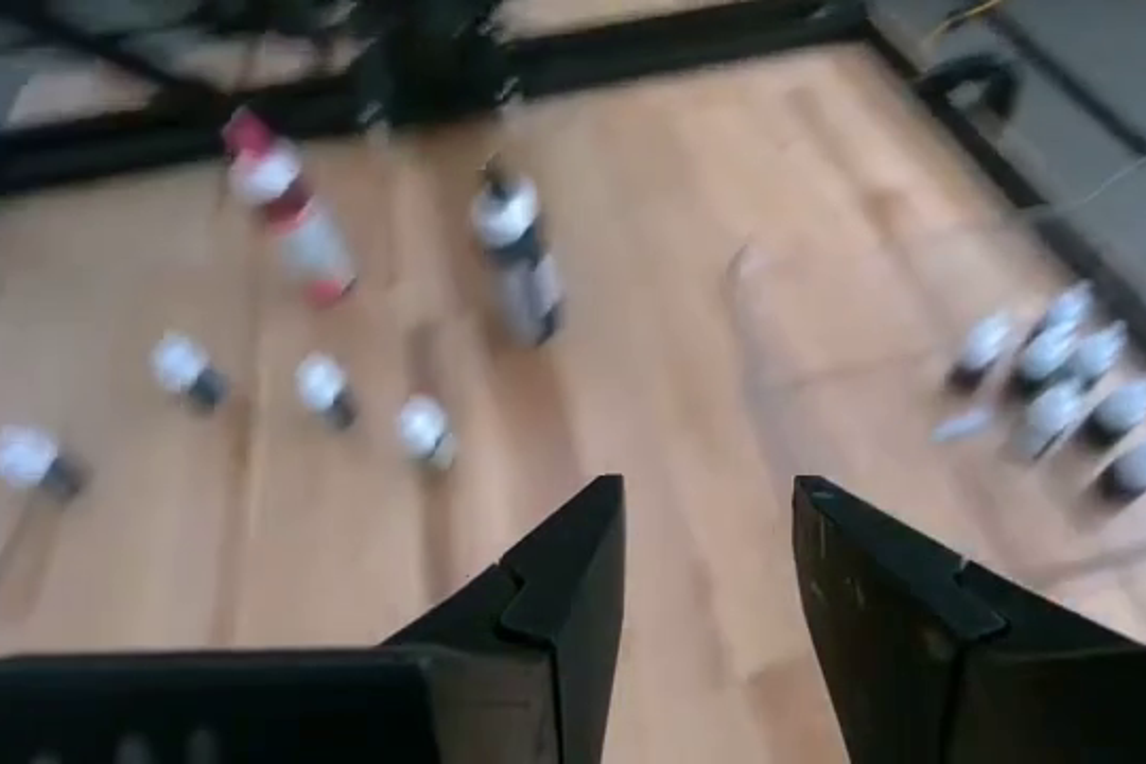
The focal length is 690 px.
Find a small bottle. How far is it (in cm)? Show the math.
Position in the image: (187, 378)
Opposite edges: (159, 344), (219, 404)
Size in the image = sqrt((219 - 159)^2 + (404 - 344)^2) = 85 px
Physical size ≈ 4.5 cm
Distance from the camera = focal length * physical size / size in the image = 690 * 4.5 / 85 = 36.5 cm
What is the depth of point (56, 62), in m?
0.629
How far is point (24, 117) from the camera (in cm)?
57.6
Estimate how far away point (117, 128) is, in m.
0.534
